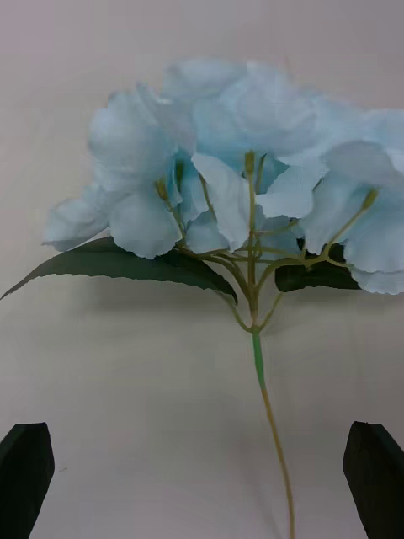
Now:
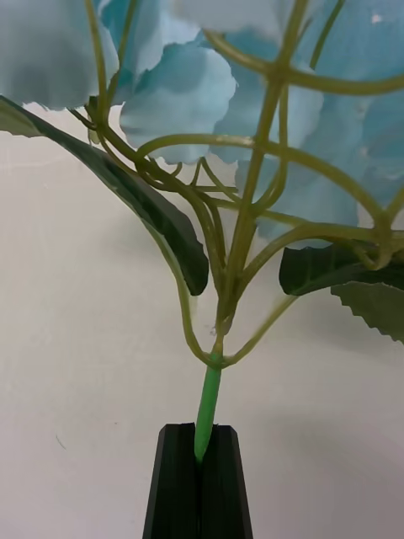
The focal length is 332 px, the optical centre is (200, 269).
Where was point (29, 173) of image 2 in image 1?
out of view
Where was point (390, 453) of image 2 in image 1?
[234, 400]
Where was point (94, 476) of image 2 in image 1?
out of view
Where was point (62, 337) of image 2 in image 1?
out of view
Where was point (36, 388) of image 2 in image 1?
out of view
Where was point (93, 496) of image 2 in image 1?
out of view
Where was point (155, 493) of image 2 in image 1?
on the gripper
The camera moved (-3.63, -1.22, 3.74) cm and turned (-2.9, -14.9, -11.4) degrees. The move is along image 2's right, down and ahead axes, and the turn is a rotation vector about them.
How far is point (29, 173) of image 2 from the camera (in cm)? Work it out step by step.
In image 1: out of view, so can't triangulate
Depth ≈ 19.3 cm
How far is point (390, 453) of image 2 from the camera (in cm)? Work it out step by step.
In image 1: (234, 400)
Lens distortion: small
Corrected for the turn = (234, 400) rotated by (2.9, 14.9, 11.4) degrees = (297, 400)
Disparity in x = 297 - 390 = -93 px
Pixels from centre = 297 - 200 = 97 px
Depth = (focal length × move right - pixels from centre × move ahead) / disparity = (332 × (-3.63) - 97 × 3.74) / (-93) = (-1205.16 - 362.78) / (-93) = -1567.94 / (-93) = 16.9 cm
